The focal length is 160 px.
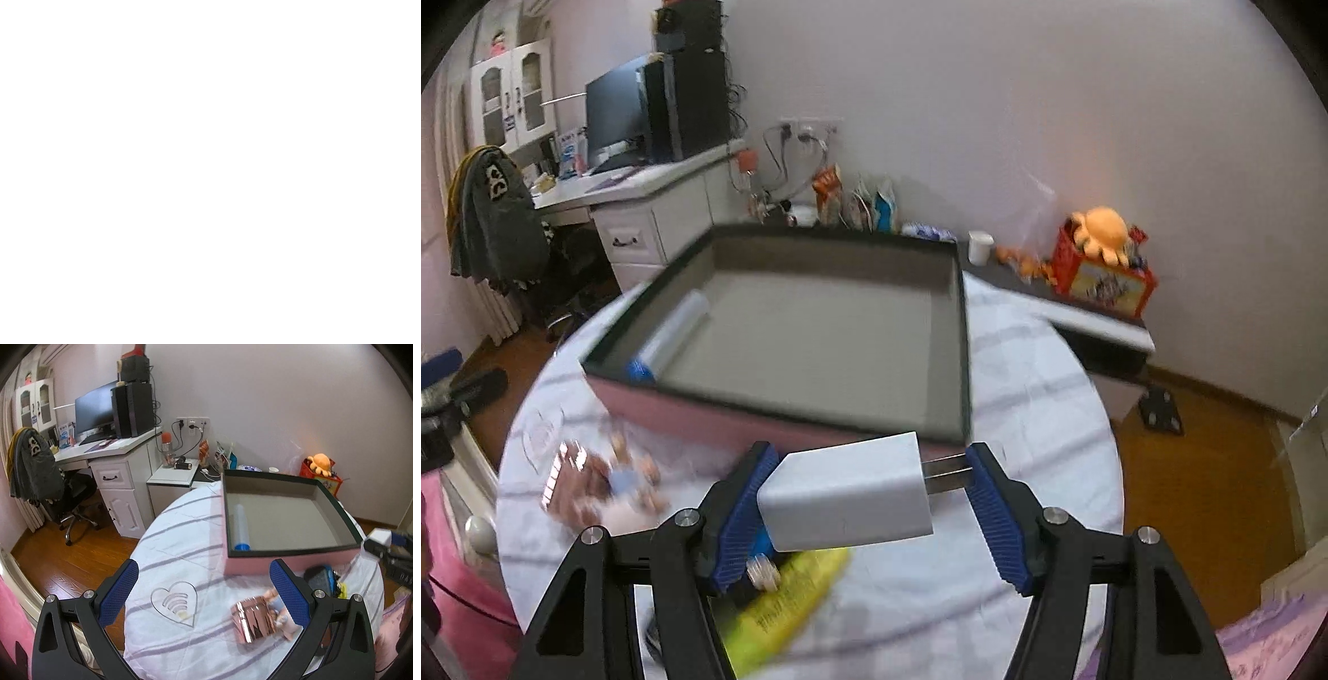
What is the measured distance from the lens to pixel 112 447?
2.381ft

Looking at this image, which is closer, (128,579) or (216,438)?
(128,579)

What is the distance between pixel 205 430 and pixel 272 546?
106.6cm

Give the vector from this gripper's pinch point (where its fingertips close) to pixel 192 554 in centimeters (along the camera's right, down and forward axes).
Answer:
(-1.6, 3.0, 12.0)

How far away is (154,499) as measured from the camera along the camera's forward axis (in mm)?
1073

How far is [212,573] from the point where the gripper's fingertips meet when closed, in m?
0.110

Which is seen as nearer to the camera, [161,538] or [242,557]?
[242,557]

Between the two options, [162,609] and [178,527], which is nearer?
[162,609]

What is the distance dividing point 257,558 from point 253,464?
3.685 feet

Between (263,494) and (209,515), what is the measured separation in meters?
0.156

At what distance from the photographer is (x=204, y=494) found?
0.379 m

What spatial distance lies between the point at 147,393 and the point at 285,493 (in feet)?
3.429

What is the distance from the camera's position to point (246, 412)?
93.0 centimetres

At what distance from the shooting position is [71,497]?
36.79 inches

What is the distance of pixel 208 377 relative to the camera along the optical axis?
2.625 feet

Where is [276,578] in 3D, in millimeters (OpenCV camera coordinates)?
(50, 44, 94)

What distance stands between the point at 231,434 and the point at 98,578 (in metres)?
1.424

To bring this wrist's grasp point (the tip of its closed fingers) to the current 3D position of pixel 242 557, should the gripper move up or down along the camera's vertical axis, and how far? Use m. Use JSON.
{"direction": "down", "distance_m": 0.021}

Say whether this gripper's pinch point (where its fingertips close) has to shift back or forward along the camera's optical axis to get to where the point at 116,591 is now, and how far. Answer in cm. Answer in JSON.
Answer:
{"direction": "back", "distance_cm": 5.7}

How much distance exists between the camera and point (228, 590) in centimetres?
20.3

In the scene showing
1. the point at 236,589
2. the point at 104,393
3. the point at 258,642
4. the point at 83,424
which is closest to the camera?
the point at 258,642

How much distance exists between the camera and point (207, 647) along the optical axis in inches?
5.56

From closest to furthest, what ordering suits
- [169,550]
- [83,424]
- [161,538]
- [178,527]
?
[169,550] → [161,538] → [178,527] → [83,424]

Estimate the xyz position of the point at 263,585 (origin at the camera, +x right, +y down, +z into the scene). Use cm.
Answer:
(9.1, 10.7, 20.8)

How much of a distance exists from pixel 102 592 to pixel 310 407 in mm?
1376

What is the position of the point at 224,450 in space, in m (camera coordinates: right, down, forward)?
(0.161, -0.468, 1.110)

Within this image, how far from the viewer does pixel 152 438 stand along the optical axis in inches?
38.88
